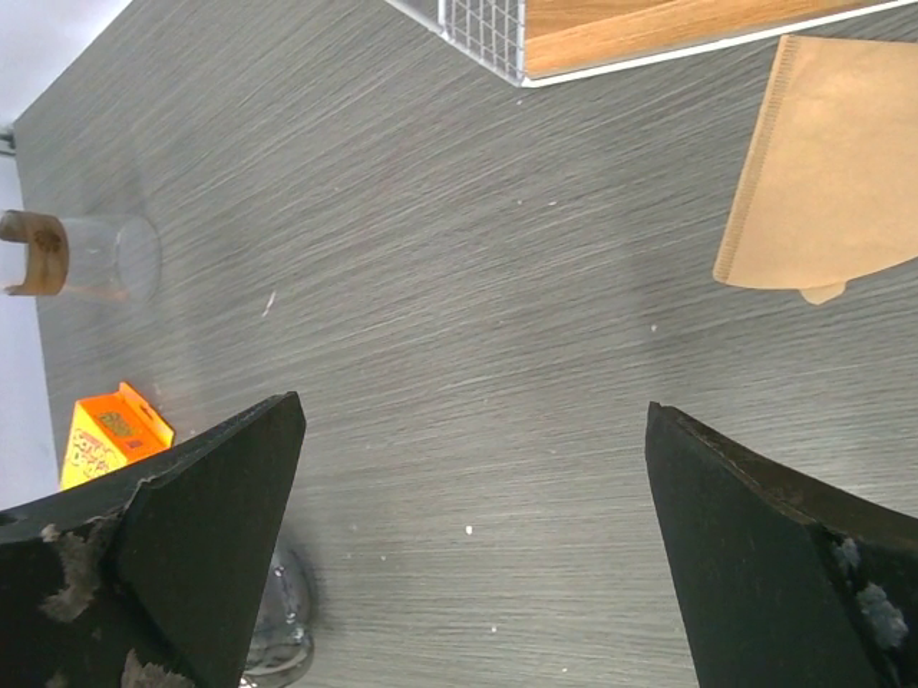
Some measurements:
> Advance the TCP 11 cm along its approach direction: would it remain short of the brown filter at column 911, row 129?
yes
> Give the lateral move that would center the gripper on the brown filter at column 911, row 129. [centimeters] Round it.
18 cm to the right
